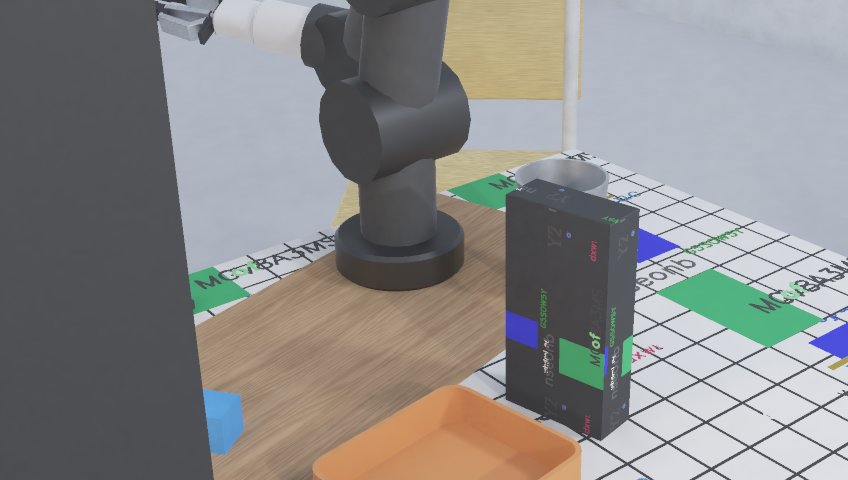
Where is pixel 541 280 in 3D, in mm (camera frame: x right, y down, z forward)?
(85, 29, 883)

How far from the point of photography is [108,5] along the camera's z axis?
0.534 m

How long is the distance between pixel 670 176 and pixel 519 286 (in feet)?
8.591

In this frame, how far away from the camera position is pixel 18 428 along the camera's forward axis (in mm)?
584

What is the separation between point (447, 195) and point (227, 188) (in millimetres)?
2207

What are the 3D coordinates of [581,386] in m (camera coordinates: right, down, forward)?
(0.115, 0.107, 0.893)

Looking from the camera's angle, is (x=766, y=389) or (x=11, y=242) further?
(x=766, y=389)

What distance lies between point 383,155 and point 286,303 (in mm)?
165

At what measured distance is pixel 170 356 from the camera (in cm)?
61.5

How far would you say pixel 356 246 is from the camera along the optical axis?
1124 millimetres

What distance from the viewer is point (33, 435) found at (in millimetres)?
589

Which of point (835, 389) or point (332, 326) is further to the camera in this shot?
point (332, 326)

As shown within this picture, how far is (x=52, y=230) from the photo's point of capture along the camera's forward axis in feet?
1.828

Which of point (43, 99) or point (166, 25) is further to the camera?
point (166, 25)

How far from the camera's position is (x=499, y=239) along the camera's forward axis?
3.970 ft

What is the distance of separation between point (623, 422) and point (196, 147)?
297.4 centimetres

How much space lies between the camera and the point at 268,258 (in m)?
1.189

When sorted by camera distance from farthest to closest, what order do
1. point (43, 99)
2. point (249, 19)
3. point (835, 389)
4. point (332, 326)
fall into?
1. point (249, 19)
2. point (332, 326)
3. point (835, 389)
4. point (43, 99)

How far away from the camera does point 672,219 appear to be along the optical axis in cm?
124.5

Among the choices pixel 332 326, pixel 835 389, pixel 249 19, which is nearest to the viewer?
pixel 835 389

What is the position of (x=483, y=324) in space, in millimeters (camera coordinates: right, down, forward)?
(51, 73, 1058)

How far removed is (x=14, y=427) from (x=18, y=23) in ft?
0.635

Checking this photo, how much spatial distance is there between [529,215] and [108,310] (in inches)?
14.38
